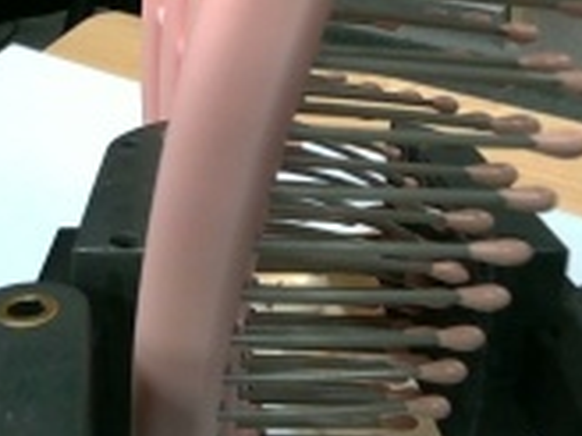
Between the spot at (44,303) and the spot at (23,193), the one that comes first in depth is the spot at (44,303).
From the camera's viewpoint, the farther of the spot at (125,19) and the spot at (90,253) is the spot at (125,19).
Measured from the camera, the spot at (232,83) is 54 millimetres away.
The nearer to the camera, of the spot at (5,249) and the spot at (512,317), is the spot at (512,317).
